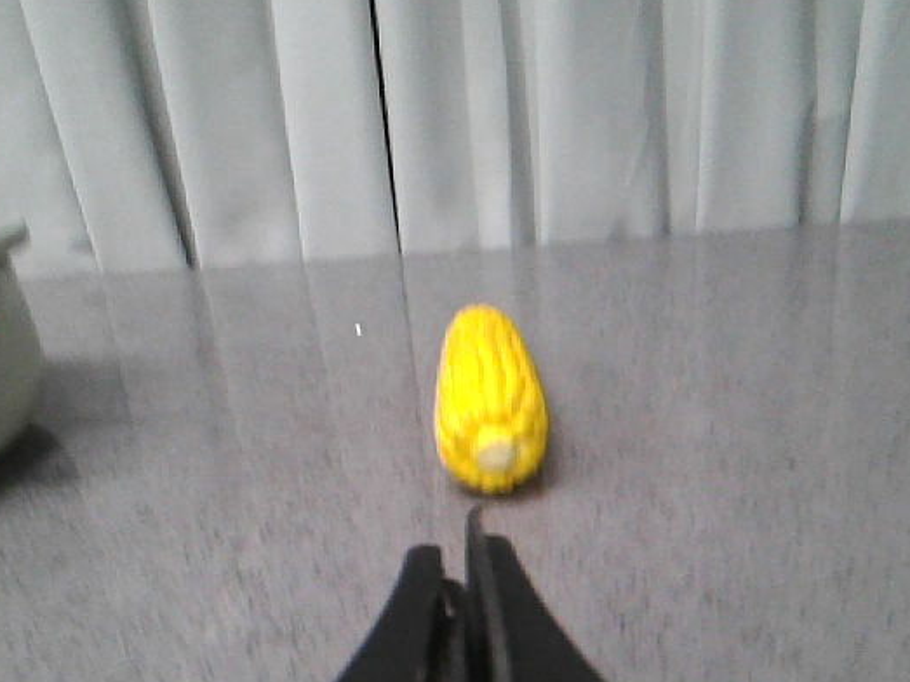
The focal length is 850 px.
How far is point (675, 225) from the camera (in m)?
0.771
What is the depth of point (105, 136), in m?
0.752
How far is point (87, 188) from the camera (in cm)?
77.3
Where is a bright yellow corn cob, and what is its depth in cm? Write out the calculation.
Location: (491, 409)
Edge pixels: (435, 399), (543, 399)
Size in the image = 543 - 435 = 108 px
Real size ≈ 5.1 cm
Distance from the camera = focal length * real size / size in the image = 850 * 5.1 / 108 = 40.1 cm
